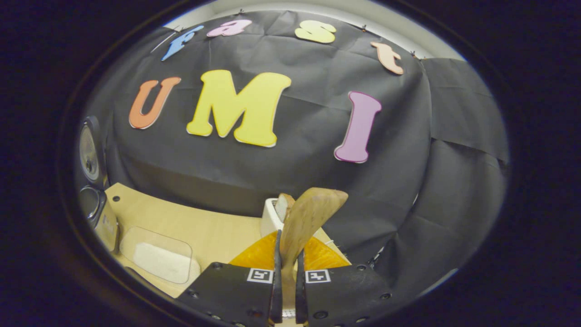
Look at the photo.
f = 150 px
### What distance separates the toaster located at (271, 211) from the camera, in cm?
44.1

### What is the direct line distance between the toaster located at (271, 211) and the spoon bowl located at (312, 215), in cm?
37.1

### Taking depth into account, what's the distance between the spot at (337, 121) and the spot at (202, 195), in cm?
61.1

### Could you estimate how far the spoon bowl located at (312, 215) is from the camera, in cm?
8.7

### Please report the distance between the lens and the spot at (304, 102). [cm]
45.7

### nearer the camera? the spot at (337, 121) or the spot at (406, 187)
spot at (337, 121)

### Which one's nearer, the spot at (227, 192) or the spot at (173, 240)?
spot at (173, 240)

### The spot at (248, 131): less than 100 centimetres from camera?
yes

